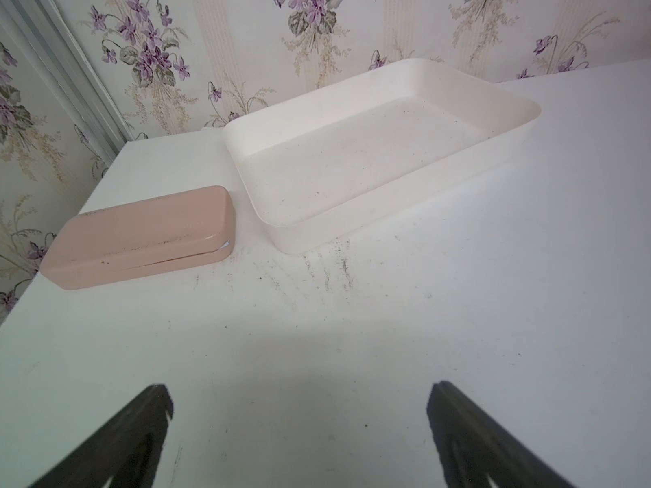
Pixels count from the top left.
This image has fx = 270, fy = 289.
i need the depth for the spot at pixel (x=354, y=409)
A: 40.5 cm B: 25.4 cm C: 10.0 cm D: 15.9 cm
D
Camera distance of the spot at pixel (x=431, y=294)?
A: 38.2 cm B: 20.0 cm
B
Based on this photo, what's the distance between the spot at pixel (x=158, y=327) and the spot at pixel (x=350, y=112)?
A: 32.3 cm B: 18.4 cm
A
